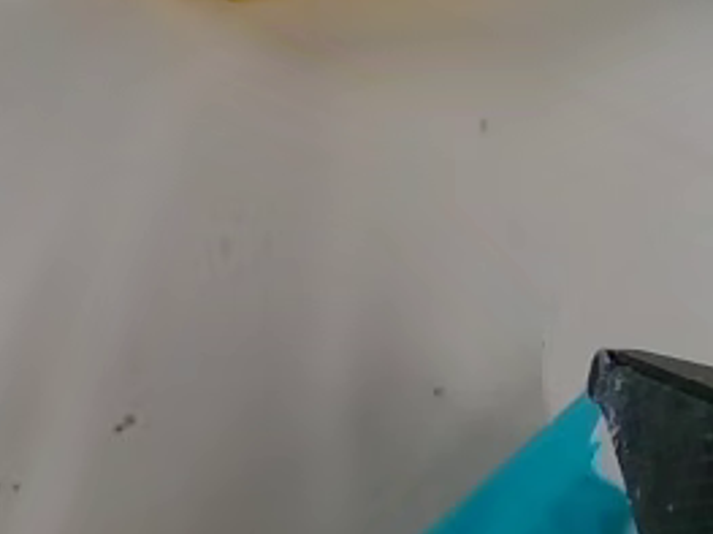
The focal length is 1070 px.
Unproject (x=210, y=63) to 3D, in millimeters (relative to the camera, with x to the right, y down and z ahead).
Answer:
(-50, -68, 364)

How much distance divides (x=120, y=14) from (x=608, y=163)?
176 millimetres

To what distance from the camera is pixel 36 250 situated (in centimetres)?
28.4

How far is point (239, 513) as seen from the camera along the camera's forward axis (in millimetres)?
228

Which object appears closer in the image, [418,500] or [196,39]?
[418,500]

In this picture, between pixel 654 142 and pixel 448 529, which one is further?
pixel 654 142

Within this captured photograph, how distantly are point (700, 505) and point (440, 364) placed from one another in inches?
7.06

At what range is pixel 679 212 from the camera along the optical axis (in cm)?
32.3

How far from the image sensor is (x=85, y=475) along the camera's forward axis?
23.0 cm

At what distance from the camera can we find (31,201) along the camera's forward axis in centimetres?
30.0

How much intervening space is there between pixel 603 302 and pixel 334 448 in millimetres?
88

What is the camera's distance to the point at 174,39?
37.5cm

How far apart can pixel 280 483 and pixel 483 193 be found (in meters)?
0.12

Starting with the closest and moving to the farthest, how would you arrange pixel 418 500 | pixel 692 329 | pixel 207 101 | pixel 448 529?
pixel 448 529 < pixel 418 500 < pixel 692 329 < pixel 207 101

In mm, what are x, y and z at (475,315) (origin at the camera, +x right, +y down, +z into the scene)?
(30, 13, 282)

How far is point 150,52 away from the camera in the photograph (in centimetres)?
36.6

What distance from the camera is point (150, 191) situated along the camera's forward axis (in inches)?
12.15

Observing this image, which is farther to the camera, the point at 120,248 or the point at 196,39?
the point at 196,39

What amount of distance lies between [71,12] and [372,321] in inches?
7.26

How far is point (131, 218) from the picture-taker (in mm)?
299

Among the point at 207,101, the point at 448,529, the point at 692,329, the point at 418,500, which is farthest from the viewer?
the point at 207,101

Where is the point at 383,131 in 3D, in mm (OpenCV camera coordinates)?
(7, -42, 342)

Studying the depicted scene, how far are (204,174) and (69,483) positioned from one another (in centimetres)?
11.7
